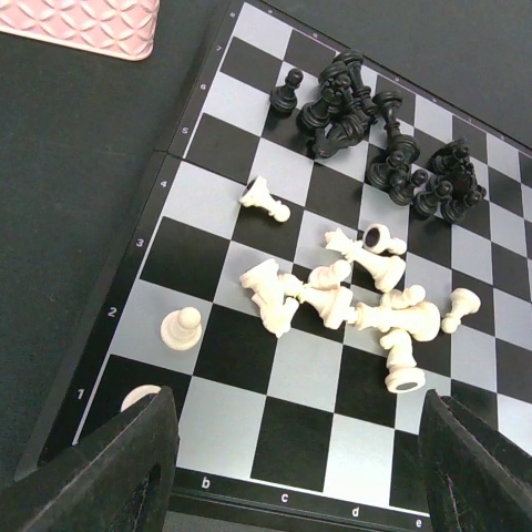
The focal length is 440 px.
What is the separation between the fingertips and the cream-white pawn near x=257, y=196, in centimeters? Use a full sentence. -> The cream-white pawn near x=257, y=196 lies roughly 12.7 cm from the fingertips.
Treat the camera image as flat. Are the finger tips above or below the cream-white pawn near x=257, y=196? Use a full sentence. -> The finger tips appear below the cream-white pawn near x=257, y=196 in the camera image.
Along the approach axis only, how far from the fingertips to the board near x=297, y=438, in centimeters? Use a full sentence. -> Looking down the gripper's axis, the fingertips are behind the board near x=297, y=438 by 5.8 cm.
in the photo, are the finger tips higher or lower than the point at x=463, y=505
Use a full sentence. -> The finger tips are higher in the photo.
